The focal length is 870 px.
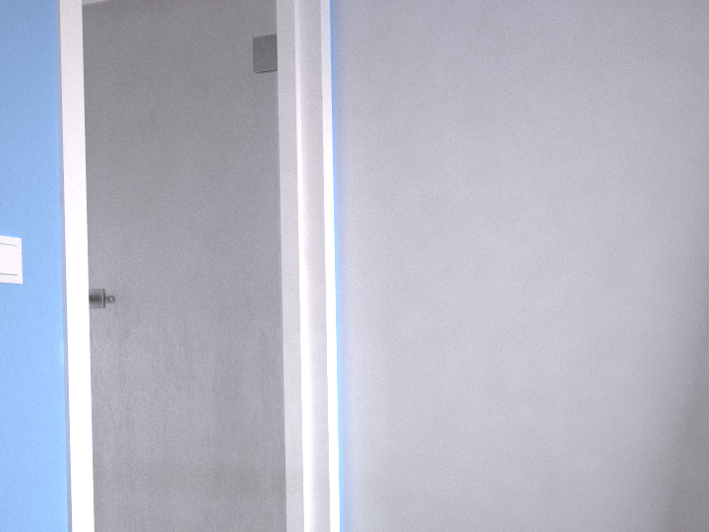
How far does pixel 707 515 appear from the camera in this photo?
207 cm

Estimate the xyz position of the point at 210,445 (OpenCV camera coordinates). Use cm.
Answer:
(-43, 54, 261)

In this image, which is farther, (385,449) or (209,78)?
(209,78)

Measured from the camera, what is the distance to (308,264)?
8.34ft

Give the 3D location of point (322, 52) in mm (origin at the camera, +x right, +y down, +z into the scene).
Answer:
(-89, -603, 2575)

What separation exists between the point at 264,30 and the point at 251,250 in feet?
2.10

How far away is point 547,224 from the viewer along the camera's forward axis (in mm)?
2320

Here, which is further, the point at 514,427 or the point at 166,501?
the point at 166,501

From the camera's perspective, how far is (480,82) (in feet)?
8.00

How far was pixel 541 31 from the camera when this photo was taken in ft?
7.78

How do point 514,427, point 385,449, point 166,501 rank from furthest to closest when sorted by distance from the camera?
point 166,501 → point 385,449 → point 514,427

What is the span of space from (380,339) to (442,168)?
1.69ft

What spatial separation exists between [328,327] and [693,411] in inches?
40.1

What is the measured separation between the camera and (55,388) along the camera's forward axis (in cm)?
161

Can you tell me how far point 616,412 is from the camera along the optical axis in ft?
7.20

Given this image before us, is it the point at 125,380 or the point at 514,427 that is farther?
the point at 125,380

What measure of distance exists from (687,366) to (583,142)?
640 mm

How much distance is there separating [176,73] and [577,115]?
1.22 meters

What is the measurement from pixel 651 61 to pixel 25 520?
70.3 inches

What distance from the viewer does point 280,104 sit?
102 inches

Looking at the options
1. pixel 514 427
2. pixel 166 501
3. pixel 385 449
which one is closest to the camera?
pixel 514 427

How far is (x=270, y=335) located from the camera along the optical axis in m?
2.56

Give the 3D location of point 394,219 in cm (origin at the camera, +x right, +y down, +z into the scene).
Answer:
(12, -13, 253)
